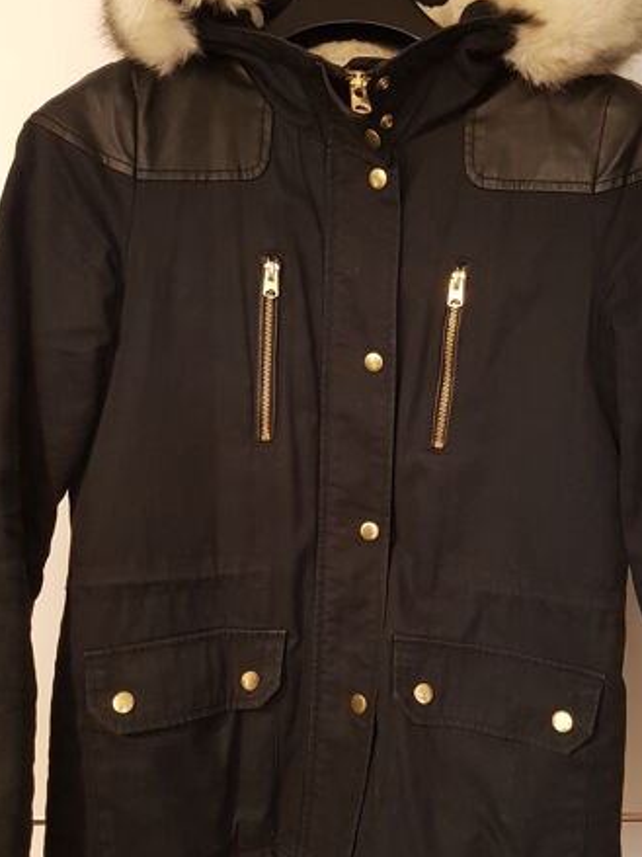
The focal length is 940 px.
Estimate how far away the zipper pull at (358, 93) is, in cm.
67.6
